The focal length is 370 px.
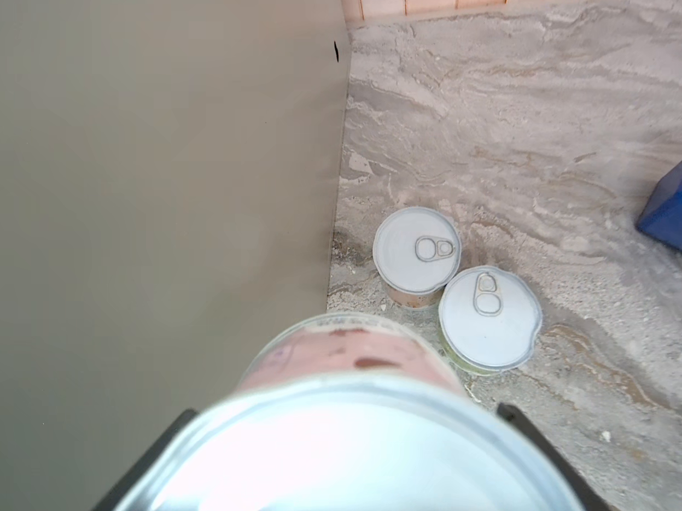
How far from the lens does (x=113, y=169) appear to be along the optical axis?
0.391 ft

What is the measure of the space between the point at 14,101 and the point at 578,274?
400mm

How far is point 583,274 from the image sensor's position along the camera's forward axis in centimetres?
34.4

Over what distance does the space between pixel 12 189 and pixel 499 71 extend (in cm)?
48.0

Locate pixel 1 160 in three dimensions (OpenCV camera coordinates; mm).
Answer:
(-83, -22, 87)

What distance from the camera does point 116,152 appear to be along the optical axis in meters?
0.120

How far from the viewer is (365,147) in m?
0.435

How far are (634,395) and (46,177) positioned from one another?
401 mm

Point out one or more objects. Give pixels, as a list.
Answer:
- pink-labelled tin (350, 358)

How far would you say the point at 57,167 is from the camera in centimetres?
10.1

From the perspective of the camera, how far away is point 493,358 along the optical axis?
28.2cm

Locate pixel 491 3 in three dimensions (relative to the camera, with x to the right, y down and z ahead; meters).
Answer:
(0.213, -0.336, 0.491)

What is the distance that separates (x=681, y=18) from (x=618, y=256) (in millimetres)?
297

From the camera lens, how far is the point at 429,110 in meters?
0.434

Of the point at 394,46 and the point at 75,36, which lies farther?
the point at 394,46

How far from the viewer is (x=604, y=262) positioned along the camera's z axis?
1.125 feet

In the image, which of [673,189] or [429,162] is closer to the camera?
[673,189]

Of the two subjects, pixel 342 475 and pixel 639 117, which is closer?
pixel 342 475
